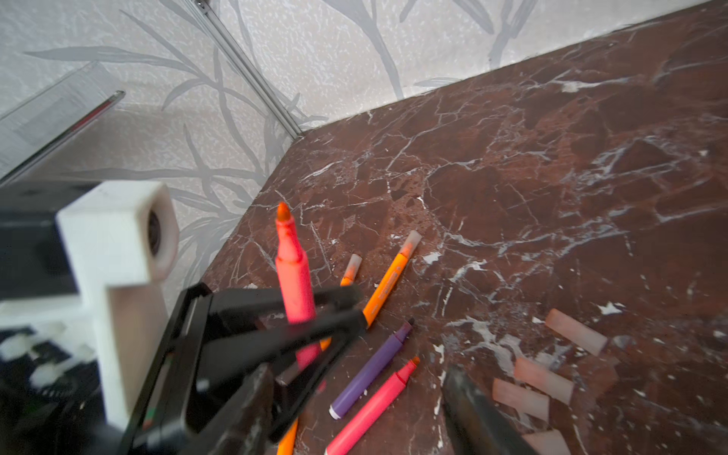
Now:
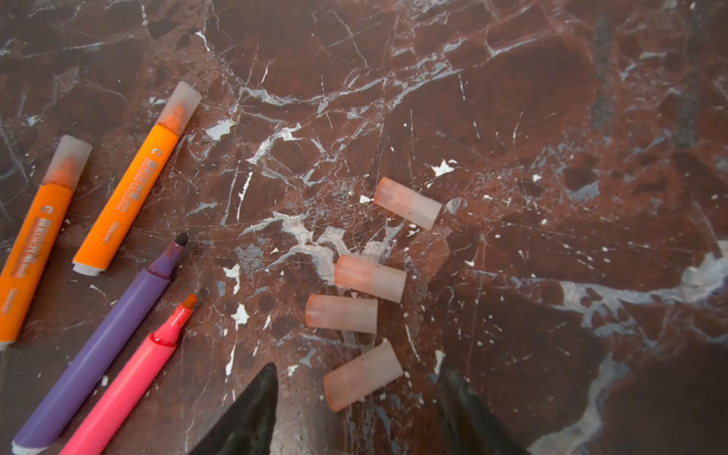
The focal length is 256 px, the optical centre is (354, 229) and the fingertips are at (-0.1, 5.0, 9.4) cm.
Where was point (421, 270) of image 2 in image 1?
[589, 386]
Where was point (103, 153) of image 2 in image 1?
[366, 263]
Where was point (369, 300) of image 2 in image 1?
[541, 395]
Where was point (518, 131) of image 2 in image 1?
[694, 288]
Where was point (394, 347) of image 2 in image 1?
[564, 437]
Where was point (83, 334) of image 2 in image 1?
[355, 362]
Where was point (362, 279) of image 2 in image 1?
[535, 378]
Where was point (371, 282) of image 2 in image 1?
[542, 382]
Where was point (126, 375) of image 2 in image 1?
[383, 392]
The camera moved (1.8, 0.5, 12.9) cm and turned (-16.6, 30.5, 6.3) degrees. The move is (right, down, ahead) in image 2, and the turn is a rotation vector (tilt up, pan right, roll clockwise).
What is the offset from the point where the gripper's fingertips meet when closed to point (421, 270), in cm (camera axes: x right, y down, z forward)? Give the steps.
Match in image 1: (589, 386)
Lens distortion: small, but non-square pixels can throw off triangulation
Depth by eye ≈ 14.0 cm
Right of the camera = (x − centre x) × depth / focal length = (421 − 354) × 14.0 / 256 = 3.7 cm
Down from the camera = (y − centre y) × depth / focal length = (270 − 229) × 14.0 / 256 = 2.2 cm
Offset = (right, down, depth) − fingertips = (3.7, 2.2, 14.0) − (-0.1, 5.0, 9.4) = (3.8, -2.8, 4.6) cm
Between the fingers? no
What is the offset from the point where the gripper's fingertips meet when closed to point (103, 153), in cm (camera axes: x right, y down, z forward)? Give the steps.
Match in image 1: (366, 263)
Lens distortion: small
Without the rotation = (366, 263) rotated by (16.6, -30.5, -6.3) degrees = (218, 193)
Parallax in x = 218 − 103 = 115 px
Pixels from centre = 218 − 354 = -136 px
Depth = (focal length × move right − pixels from centre × move ahead) / parallax = (256 × 1.8 − (-136) × 12.9) / 115 = (460.8 − (-1754.4)) / 115 = 2215.2 / 115 = 19.3 cm
Right of the camera ≈ -18.9 cm
Down from the camera ≈ -5.4 cm
Offset = (right, down, depth) − fingertips = (-18.9, -5.4, 19.3) − (-0.1, 5.0, 9.4) = (-18.8, -10.4, 9.9) cm
Between the fingers? no
